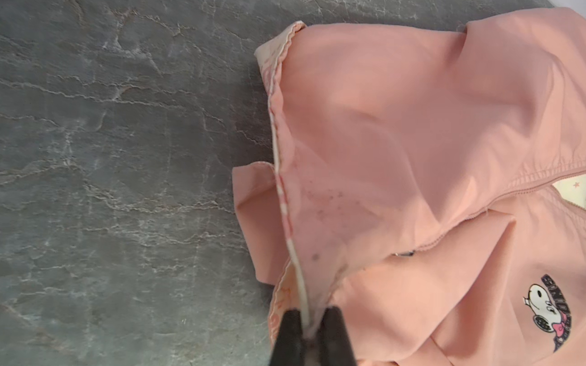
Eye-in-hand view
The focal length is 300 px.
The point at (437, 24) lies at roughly 30.8 cm from the camera.
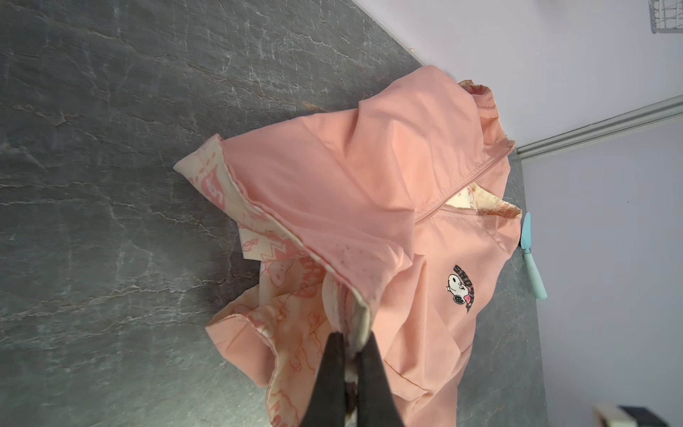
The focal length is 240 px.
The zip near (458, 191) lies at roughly 33.5 cm from the camera.
